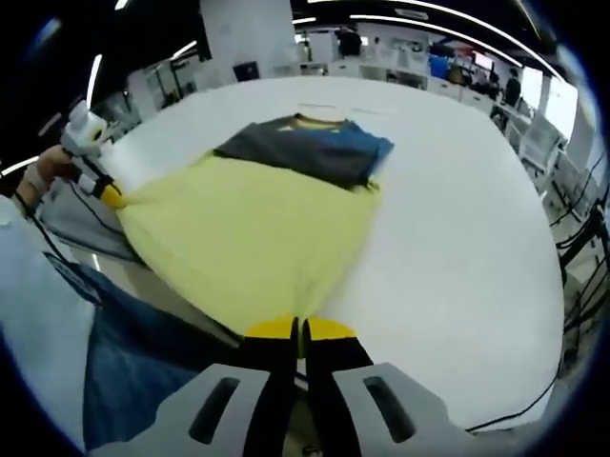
front-most of the point at (420, 259), the point at (361, 98):
the point at (420, 259)
extra depth of the point at (189, 163) over the point at (444, 273):
210 mm
the point at (176, 99) depth (from camera):
4833 mm
the point at (323, 80) observed depth:
830 mm
depth at the point at (243, 67):
1975 mm
Distance (the point at (323, 80), the point at (189, 163)):
849 mm
